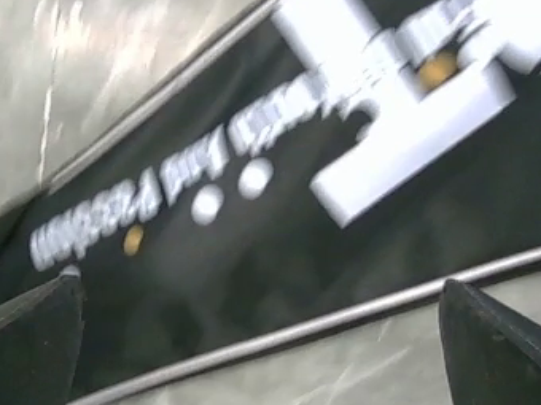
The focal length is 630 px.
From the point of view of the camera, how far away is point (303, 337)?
28.4 centimetres

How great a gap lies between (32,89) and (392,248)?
0.206m

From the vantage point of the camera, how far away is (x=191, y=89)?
29.1 centimetres

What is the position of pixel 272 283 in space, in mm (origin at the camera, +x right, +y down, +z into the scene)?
(1, 35, 271)

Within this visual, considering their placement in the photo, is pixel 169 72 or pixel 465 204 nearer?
pixel 465 204

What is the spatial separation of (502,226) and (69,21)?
0.771 feet

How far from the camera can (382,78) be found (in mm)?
261

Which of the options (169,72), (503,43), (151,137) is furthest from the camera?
(169,72)

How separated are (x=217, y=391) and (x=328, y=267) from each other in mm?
103

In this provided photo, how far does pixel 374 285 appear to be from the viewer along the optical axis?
271mm

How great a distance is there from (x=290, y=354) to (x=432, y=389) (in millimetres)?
71

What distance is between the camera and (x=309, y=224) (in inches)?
10.51

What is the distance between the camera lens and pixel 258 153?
0.272m

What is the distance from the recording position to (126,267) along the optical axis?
0.946ft

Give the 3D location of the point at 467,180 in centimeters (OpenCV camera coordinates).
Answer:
(8.1, -0.9, 25.6)

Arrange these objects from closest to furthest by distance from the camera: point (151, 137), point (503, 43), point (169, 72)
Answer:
1. point (503, 43)
2. point (151, 137)
3. point (169, 72)

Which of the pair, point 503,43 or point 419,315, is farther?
point 419,315

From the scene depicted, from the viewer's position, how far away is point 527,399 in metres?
0.095

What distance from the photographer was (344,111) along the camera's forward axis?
0.864 ft

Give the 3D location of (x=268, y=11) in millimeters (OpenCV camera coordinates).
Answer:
(-1, -86, 283)

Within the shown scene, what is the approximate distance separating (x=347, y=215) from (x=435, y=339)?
82 millimetres

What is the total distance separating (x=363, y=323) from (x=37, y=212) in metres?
0.165

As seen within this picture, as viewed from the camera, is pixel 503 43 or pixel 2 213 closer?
pixel 503 43
